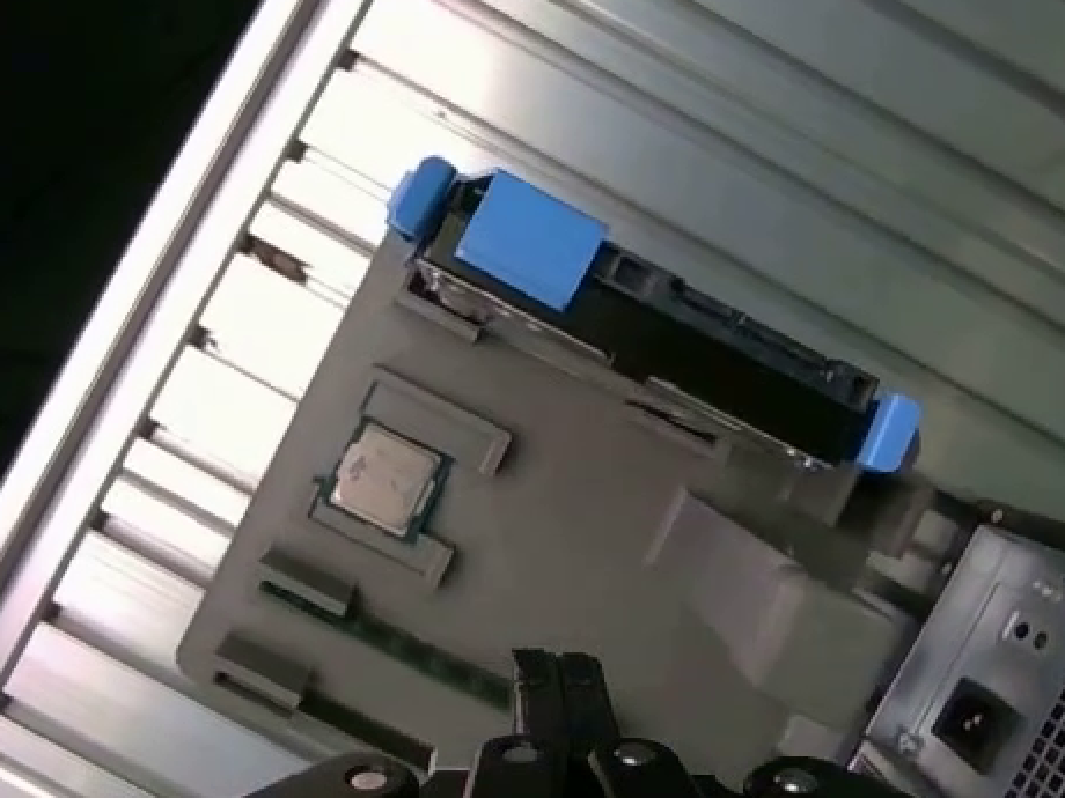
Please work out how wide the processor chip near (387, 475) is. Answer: 3.4 centimeters
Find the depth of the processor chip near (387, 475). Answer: 33.2 centimeters
